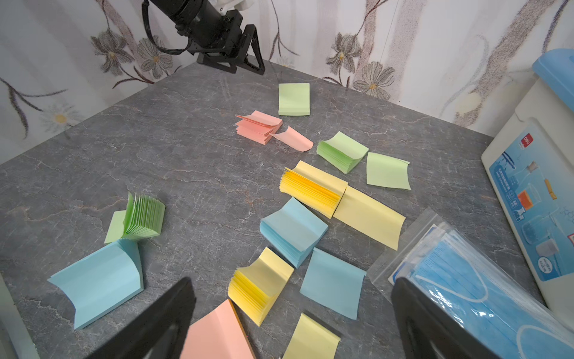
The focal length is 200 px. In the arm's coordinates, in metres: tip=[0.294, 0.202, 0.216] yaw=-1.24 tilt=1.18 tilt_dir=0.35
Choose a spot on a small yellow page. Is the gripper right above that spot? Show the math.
Small yellow page: pixel (310, 340)
Spot straight below the gripper: (299, 334)
Offset right in the image ≈ 0.014 m
Offset up in the image ≈ -0.005 m
Image right, in the arm's axes = (cos(yaw), sin(yaw)) = (cos(-1.24), sin(-1.24)) = (0.325, -0.946)
Image up, in the arm's axes = (-sin(yaw), cos(yaw)) = (0.946, 0.325)
Move = offset right × image right + offset up × image up = 0.014 × (0.325, -0.946) + (-0.005) × (0.946, 0.325) = (0.000, -0.015) m
Target = tip + move = (0.294, 0.202) + (0.000, -0.015) = (0.294, 0.187) m
Distance to move = √(0.000² + (-0.015)²) = 0.015 m
Lined up (within 0.02 m)? 0.015 < 0.02, so yes
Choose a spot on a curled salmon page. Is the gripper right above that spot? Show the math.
Curled salmon page: pixel (293, 138)
Spot straight below the gripper: (299, 334)
Offset right in the image ≈ -0.008 m
Offset up in the image ≈ 0.337 m
Image right, in the arm's axes = (cos(yaw), sin(yaw)) = (cos(-1.24), sin(-1.24)) = (0.325, -0.946)
Image up, in the arm's axes = (-sin(yaw), cos(yaw)) = (0.946, 0.325)
Move = offset right × image right + offset up × image up = -0.008 × (0.325, -0.946) + 0.337 × (0.946, 0.325) = (0.316, 0.117) m
Target = tip + move = (0.294, 0.202) + (0.316, 0.117) = (0.610, 0.319) m
Distance to move = √(0.316² + 0.117²) = 0.337 m
Lined up (within 0.02 m)? 0.337 ≥ 0.02, so no
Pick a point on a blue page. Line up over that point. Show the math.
Blue page: pixel (332, 283)
Spot straight below the gripper: (299, 334)
Offset right in the image ≈ 0.049 m
Offset up in the image ≈ 0.055 m
Image right, in the arm's axes = (cos(yaw), sin(yaw)) = (cos(-1.24), sin(-1.24)) = (0.325, -0.946)
Image up, in the arm's axes = (-sin(yaw), cos(yaw)) = (0.946, 0.325)
Move = offset right × image right + offset up × image up = 0.049 × (0.325, -0.946) + 0.055 × (0.946, 0.325) = (0.068, -0.028) m
Target = tip + move = (0.294, 0.202) + (0.068, -0.028) = (0.362, 0.174) m
Distance to move = √(0.068² + (-0.028)²) = 0.074 m
Already lined up (within 0.02 m)? 0.074 ≥ 0.02, so no
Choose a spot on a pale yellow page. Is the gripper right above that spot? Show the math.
Pale yellow page: pixel (369, 215)
Spot straight below the gripper: (299, 334)
Offset right in the image ≈ 0.123 m
Offset up in the image ≈ 0.154 m
Image right, in the arm's axes = (cos(yaw), sin(yaw)) = (cos(-1.24), sin(-1.24)) = (0.325, -0.946)
Image up, in the arm's axes = (-sin(yaw), cos(yaw)) = (0.946, 0.325)
Move = offset right × image right + offset up × image up = 0.123 × (0.325, -0.946) + 0.154 × (0.946, 0.325) = (0.186, -0.066) m
Target = tip + move = (0.294, 0.202) + (0.186, -0.066) = (0.480, 0.136) m
Distance to move = √(0.186² + (-0.066)²) = 0.197 m
Lined up (within 0.02 m)? 0.197 ≥ 0.02, so no
